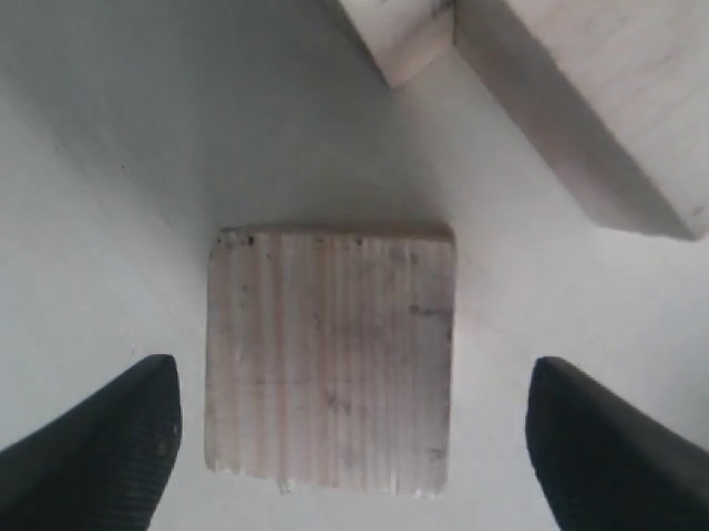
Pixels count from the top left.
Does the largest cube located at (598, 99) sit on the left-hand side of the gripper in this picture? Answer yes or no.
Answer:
no
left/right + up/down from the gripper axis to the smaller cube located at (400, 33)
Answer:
10 mm to the right; 73 mm up
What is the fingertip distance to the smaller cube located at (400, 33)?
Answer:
about 75 mm
